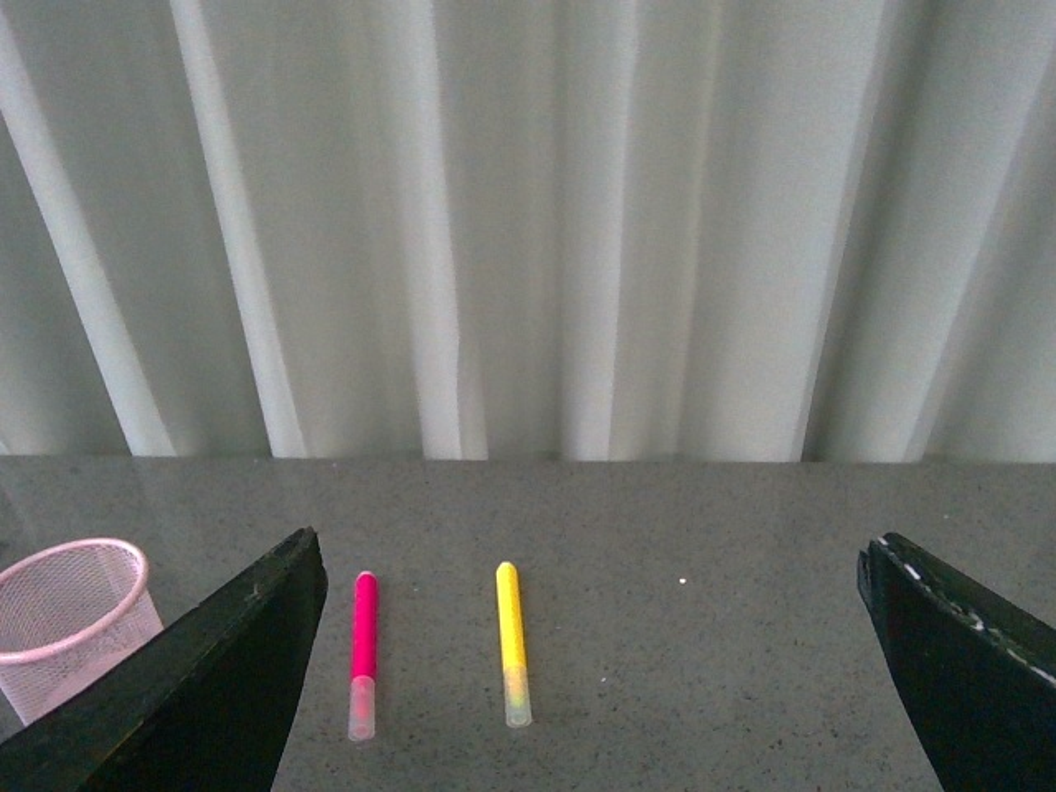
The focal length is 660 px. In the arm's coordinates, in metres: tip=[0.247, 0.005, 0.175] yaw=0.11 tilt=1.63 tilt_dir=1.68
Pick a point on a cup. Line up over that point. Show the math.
Cup: pixel (66, 619)
Spot straight below the gripper: below the image
Gap right in the image: about -0.292 m
Gap up in the image: about 0.211 m
Image right, in the arm's axes = (cos(yaw), sin(yaw)) = (cos(0.11), sin(0.11)) = (0.994, 0.110)
Image up, in the arm's axes = (-sin(yaw), cos(yaw)) = (-0.110, 0.994)
Move = gap right * image right + gap up * image up = -0.292 * (0.994, 0.110) + 0.211 * (-0.110, 0.994) = (-0.313, 0.178) m
New position = tip + move = (0.247, 0.005) + (-0.313, 0.178) = (-0.066, 0.183) m
Length of the move = sqrt((-0.313)^2 + 0.178^2) = 0.360 m
Lined up to begin with (within 0.02 m)? 0.360 >= 0.02, so no
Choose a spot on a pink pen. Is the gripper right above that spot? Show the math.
Pink pen: pixel (360, 652)
Spot straight below the gripper: below the image
Gap right in the image: about -0.125 m
Gap up in the image: about 0.230 m
Image right, in the arm's axes = (cos(yaw), sin(yaw)) = (cos(0.11), sin(0.11)) = (0.994, 0.110)
Image up, in the arm's axes = (-sin(yaw), cos(yaw)) = (-0.110, 0.994)
Move = gap right * image right + gap up * image up = -0.125 * (0.994, 0.110) + 0.230 * (-0.110, 0.994) = (-0.150, 0.215) m
New position = tip + move = (0.247, 0.005) + (-0.150, 0.215) = (0.097, 0.220) m
Length of the move = sqrt((-0.150)^2 + 0.215^2) = 0.262 m
Lined up (within 0.02 m)? 0.262 >= 0.02, so no
